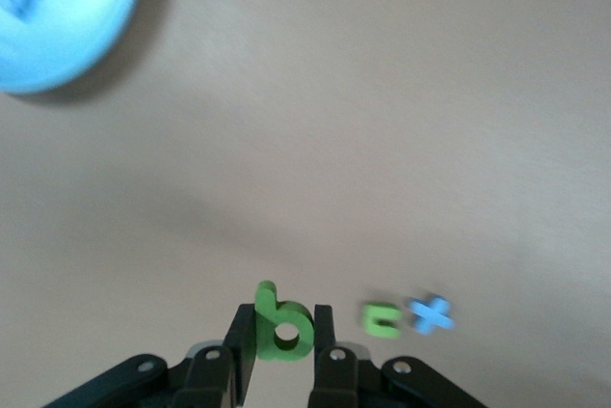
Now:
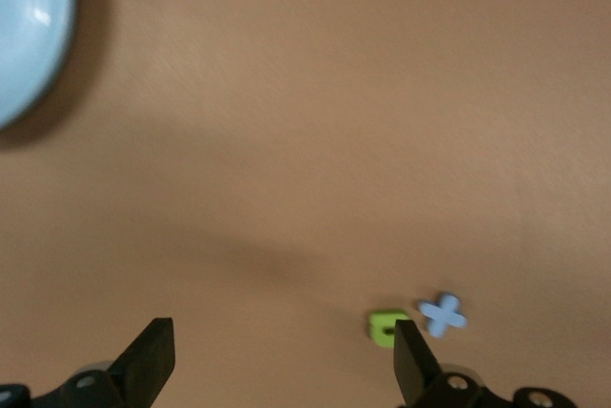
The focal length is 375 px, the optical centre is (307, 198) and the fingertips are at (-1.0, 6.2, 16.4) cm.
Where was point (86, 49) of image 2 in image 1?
[142, 24]
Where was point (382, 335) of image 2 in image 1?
[373, 325]
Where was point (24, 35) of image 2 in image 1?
[87, 1]
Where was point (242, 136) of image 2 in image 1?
[273, 125]
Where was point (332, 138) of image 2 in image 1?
[355, 139]
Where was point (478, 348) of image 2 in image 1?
[459, 350]
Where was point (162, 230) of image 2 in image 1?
[184, 200]
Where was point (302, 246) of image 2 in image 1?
[311, 234]
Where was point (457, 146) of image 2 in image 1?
[467, 163]
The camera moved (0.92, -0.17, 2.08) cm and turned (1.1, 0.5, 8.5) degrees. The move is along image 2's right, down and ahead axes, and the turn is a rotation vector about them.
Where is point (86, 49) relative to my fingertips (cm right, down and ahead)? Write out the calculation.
Same point in image 1: (142, 24)
Lens distortion: small
Corrected for the turn = (142, 24) rotated by (-1.1, -0.5, -8.5) degrees = (116, 58)
Disparity in x = 116 − 86 = 30 px
Pixels from centre = 116 − 307 = -191 px
Depth = (focal length × move right − pixels from centre × move ahead) ÷ disparity = (375 × 0.92 − (-191) × 2.08) ÷ 30 = (345 − (-397.28)) ÷ 30 = 742.28 ÷ 30 = 24.7 cm
Right of the camera ≈ -14.8 cm
Down from the camera ≈ -10.0 cm
From the fingertips = (right, down, depth) − fingertips = (-14.8, -10.0, 24.7) − (-1.0, 6.2, 16.4) = (-13.8, -16.2, 8.3) cm
Between the fingers? no
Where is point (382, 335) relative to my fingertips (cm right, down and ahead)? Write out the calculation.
Same point in image 1: (373, 325)
Lens distortion: small
Corrected for the turn = (373, 325) rotated by (-1.1, -0.5, -8.5) degrees = (389, 322)
Disparity in y = 322 − 335 = -13 px
Pixels from centre = 322 − 198 = 124 px
Depth = (focal length × move down − pixels from centre × move ahead) ÷ disparity = (375 × (-0.17) − 124 × 2.08) ÷ (-13) = (-63.75 − 257.92) ÷ (-13) = -321.67 ÷ (-13) = 24.7 cm
Right of the camera = (x − centre x) × depth ÷ focal length = (382 − 307) × 24.7 ÷ 375 = 4.9 cm
Down from the camera = (y − centre y) × depth ÷ focal length = (335 − 198) × 24.7 ÷ 375 = 9.0 cm
From the fingertips = (right, down, depth) − fingertips = (4.9, 9.0, 24.7) − (-1.0, 6.2, 16.4) = (5.9, 2.8, 8.3) cm
Between the fingers? no
